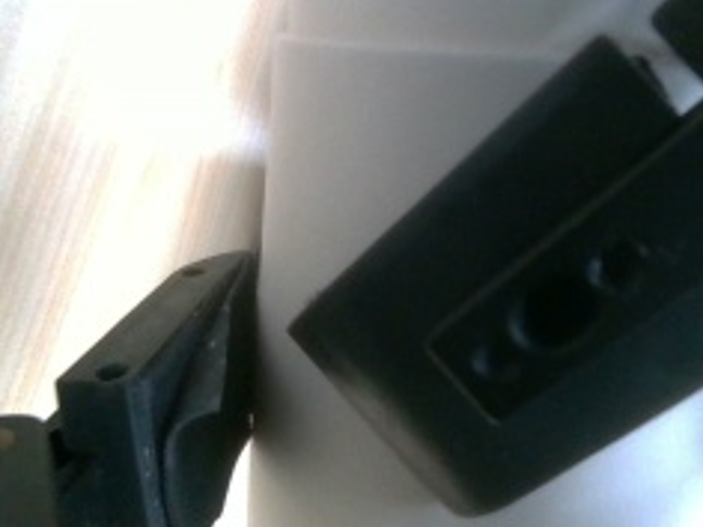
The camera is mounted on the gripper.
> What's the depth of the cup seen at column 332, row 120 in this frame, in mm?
~67 mm
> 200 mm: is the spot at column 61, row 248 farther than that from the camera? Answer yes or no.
no
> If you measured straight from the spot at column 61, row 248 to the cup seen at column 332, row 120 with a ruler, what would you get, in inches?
~4.4 in
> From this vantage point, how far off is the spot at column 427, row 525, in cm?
~6.8 cm
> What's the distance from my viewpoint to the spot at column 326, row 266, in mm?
~71 mm
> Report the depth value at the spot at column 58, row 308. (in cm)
~16.2 cm
